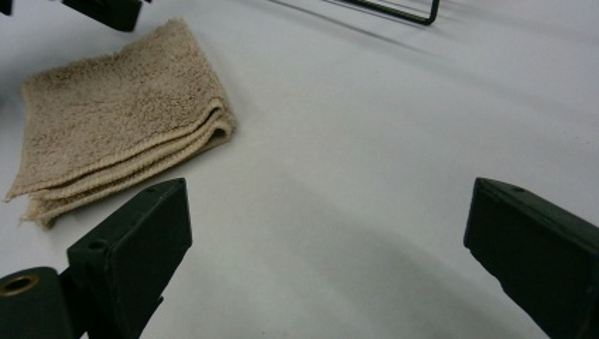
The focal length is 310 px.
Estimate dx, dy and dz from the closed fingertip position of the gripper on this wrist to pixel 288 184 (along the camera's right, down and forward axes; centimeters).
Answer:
(-1.4, 0.1, 4.9)

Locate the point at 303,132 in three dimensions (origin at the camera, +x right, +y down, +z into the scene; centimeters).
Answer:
(0.2, -2.2, 17.9)

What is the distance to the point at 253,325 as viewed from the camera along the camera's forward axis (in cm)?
12.7

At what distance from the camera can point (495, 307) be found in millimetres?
115

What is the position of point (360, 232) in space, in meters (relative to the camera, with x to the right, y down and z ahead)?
(0.028, 0.029, 0.141)

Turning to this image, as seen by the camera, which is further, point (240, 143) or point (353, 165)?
point (240, 143)

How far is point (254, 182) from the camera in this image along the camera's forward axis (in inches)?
6.53

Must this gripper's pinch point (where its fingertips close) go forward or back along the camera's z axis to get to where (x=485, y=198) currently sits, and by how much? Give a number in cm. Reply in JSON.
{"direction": "back", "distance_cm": 2.9}

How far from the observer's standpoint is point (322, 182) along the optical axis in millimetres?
158

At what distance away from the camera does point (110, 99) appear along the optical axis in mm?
202

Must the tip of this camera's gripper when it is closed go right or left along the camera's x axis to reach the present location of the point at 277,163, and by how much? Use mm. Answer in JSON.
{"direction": "left", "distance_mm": 21}

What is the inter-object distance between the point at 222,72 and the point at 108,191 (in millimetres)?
112

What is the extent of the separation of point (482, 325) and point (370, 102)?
0.403 ft

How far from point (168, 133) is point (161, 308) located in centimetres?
9.3

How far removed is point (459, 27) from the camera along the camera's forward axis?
20.5 cm

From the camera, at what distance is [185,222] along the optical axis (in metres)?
0.088

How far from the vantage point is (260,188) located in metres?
0.163

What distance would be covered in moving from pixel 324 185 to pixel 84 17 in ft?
1.091

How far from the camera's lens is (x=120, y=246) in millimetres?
61

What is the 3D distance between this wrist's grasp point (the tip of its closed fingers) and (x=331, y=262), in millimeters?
42

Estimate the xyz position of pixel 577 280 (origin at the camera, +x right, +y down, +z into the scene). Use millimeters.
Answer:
(56, 22, 61)

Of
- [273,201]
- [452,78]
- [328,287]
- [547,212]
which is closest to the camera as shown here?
[547,212]

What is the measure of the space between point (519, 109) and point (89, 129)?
249mm

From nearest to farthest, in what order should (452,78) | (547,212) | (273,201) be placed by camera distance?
(547,212), (273,201), (452,78)

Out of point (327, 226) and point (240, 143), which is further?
point (240, 143)

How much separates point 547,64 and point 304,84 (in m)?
0.142
